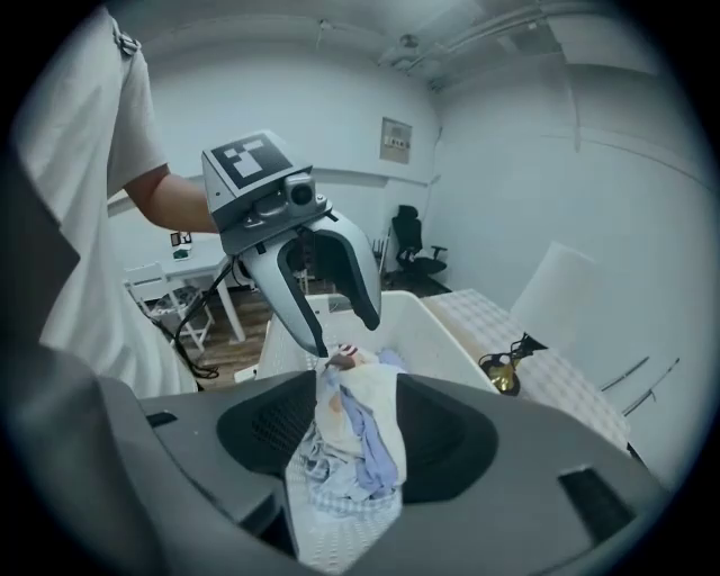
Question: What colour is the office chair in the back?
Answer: Black

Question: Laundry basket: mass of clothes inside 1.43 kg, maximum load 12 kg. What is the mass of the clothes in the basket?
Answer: 1.43 kg

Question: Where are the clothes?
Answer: The clothes are in the white basket.

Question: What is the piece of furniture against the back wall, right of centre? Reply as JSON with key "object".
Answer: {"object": "office chair"}

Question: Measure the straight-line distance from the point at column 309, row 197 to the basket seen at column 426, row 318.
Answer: 0.8 feet

